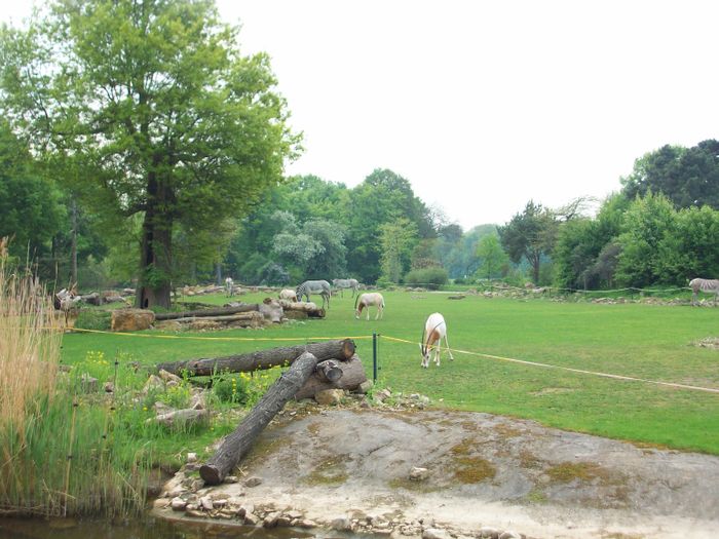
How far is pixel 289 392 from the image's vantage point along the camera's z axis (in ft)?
25.7

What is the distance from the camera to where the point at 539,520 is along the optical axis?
216 inches

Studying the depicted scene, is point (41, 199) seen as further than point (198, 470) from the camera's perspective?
Yes

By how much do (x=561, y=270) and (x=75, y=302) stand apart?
3367 cm

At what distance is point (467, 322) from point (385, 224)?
170ft

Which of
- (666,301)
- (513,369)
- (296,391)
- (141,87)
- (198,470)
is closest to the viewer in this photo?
(198,470)

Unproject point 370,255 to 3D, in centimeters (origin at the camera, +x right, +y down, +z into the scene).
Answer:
(132, -176, 7994)

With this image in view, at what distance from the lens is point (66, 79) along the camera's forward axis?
2131 centimetres

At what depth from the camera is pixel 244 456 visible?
23.4 feet

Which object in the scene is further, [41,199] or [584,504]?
[41,199]

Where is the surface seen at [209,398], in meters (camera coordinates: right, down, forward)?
(-1.96, 1.69, 8.49)

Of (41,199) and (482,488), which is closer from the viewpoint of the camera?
(482,488)

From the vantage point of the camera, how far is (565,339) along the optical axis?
17.4 m

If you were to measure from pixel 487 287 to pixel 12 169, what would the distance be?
1622 inches

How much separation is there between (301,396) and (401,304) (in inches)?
1151

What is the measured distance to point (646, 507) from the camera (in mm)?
5547

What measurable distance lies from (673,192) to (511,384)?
54.9 meters

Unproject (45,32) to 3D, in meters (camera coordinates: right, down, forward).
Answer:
(-10.78, -8.15, 22.41)

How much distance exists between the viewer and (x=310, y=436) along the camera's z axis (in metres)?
7.56

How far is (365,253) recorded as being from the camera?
78.9 metres

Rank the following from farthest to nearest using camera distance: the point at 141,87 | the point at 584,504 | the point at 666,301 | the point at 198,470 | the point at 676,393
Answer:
the point at 666,301, the point at 141,87, the point at 676,393, the point at 198,470, the point at 584,504

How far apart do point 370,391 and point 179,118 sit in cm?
1569

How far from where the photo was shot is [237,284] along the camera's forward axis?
210 feet
